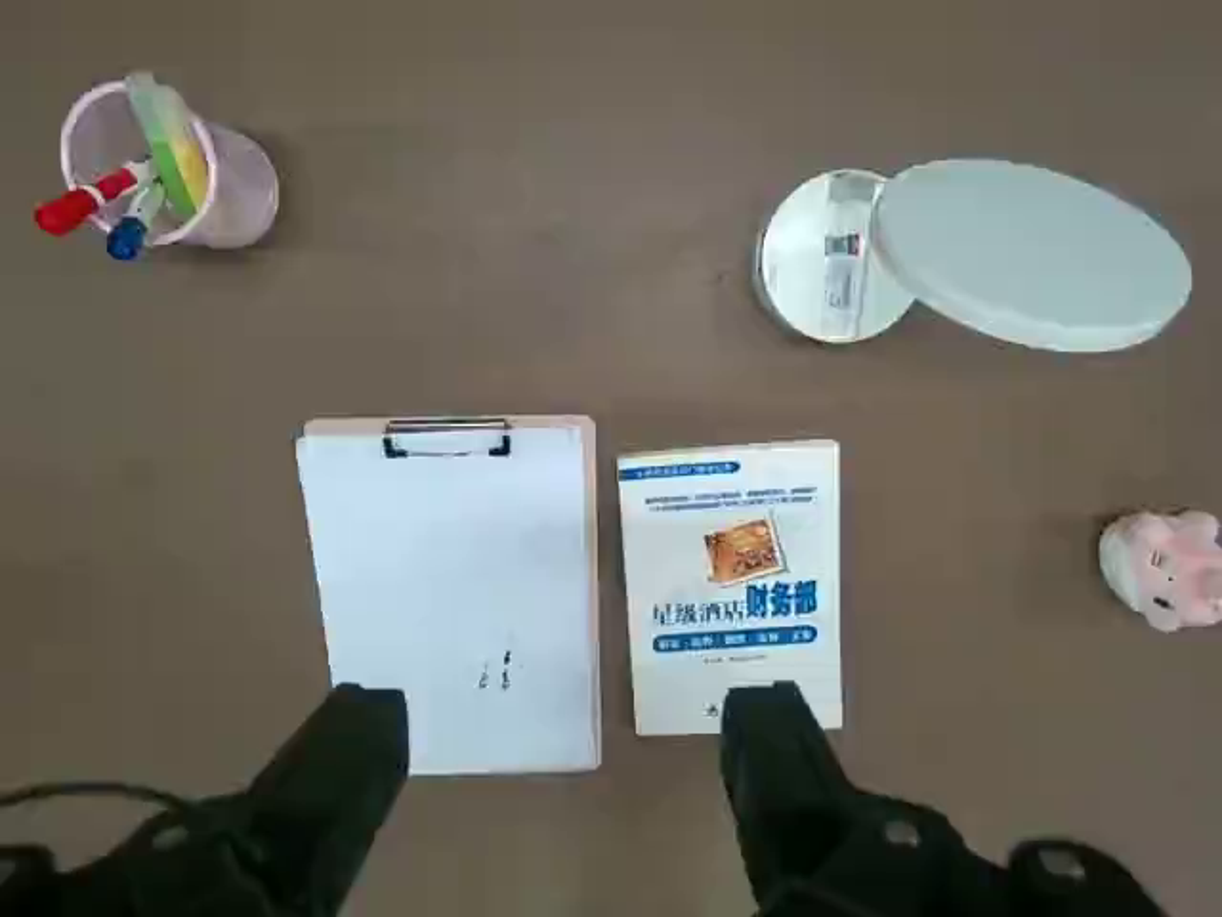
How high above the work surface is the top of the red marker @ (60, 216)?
133 millimeters
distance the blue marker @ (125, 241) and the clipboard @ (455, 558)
304 millimeters
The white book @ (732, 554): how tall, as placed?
18 millimeters
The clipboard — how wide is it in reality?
224 millimeters
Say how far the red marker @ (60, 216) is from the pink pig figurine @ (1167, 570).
755 millimeters
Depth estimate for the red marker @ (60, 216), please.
407 millimeters
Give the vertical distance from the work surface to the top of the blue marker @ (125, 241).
132 millimeters
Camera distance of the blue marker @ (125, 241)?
412 millimeters
